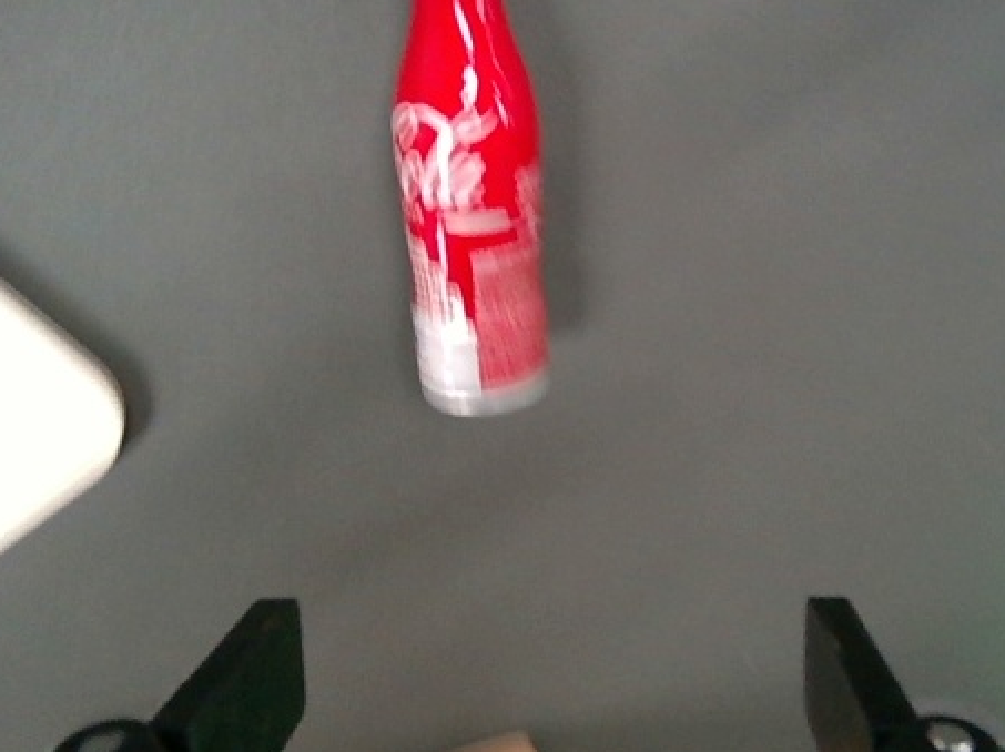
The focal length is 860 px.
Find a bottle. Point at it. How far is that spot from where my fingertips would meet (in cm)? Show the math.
Where the fingertips would meet: pixel (544, 614), depth ≈ 15.5 cm
Bottle: pixel (462, 118), depth ≈ 27.8 cm
Ahead = object depth - fingertip depth = 27.8 - 15.5 = 12.3 cm
Right of the fingertips ≈ -3.4 cm
Down from the fingertips ≈ -11.9 cm
Total distance = √(ahead² + right² + down²) = √(12.3² + (-3.4)² + (-11.9)²) = 17.4 cm
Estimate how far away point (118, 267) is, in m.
0.33
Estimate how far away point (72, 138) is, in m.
0.30
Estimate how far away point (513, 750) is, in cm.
46.3
